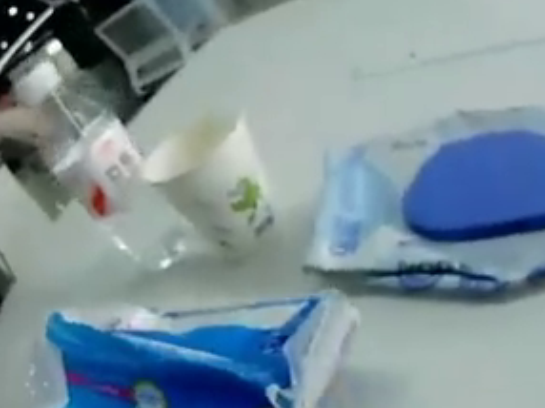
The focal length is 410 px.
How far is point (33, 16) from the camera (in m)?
3.608
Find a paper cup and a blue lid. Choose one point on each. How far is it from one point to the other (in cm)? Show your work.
Paper cup: pixel (206, 168), depth ≈ 21.7 cm
Blue lid: pixel (490, 185), depth ≈ 19.7 cm
Offset across the image ≈ 15.3 cm
Depth offset = 21.7 - 19.7 = 2.0 cm
Total distance = sqrt(offset across the image^2 + depth offset^2) = sqrt(15.3^2 + 2.0^2) = 15.4 cm
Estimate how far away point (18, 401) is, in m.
0.273
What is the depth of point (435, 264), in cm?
18.3
